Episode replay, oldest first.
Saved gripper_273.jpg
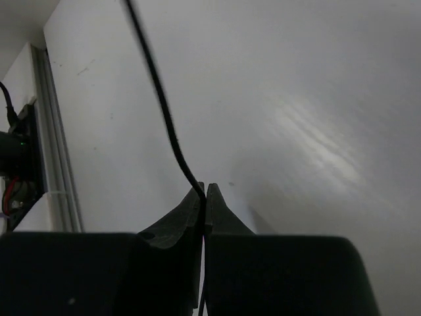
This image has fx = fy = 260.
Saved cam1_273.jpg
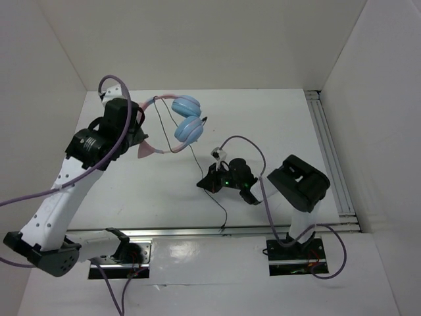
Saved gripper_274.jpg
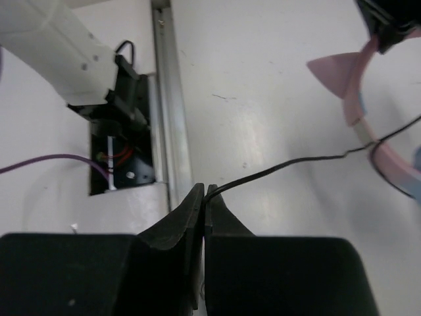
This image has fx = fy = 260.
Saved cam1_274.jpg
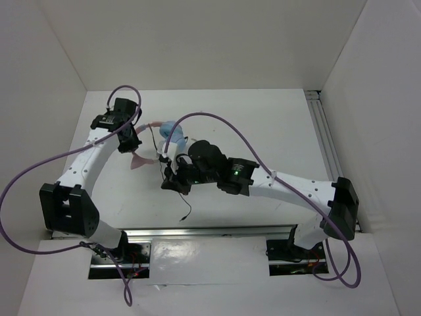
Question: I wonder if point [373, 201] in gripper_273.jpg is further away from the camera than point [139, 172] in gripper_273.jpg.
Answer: Nope

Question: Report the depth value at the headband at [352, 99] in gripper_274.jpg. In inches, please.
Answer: 9 inches

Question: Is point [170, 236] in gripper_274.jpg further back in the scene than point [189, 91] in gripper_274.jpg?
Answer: Nope

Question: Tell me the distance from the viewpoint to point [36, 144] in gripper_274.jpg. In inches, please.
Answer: 18 inches

